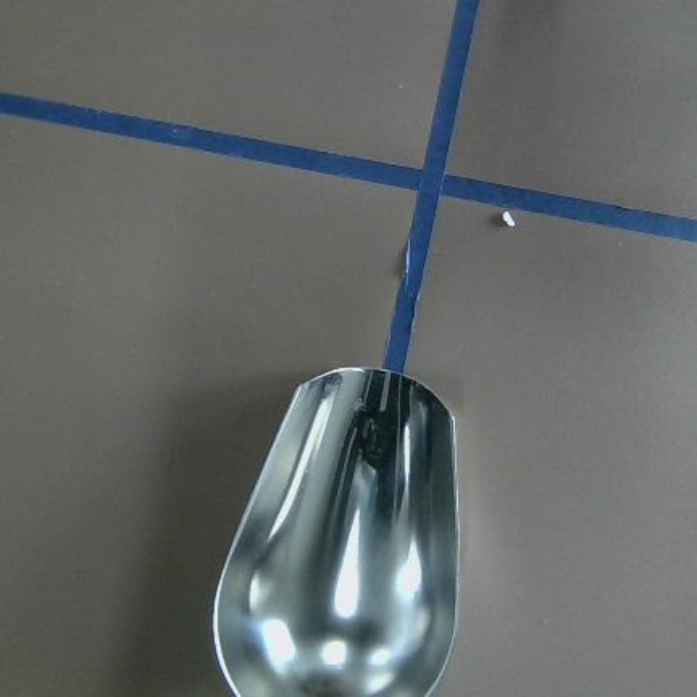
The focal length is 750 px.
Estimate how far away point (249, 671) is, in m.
0.30
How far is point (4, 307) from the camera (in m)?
0.35
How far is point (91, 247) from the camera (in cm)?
35.0
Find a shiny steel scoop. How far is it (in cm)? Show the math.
Position in the image: (336, 592)
Endpoints: (237, 532), (457, 532)
Size in pixels = 457 - 237 = 220 px
Real size: about 9.2 cm
Distance = focal length * real size / size in pixels = 750 * 9.2 / 220 = 31.4 cm
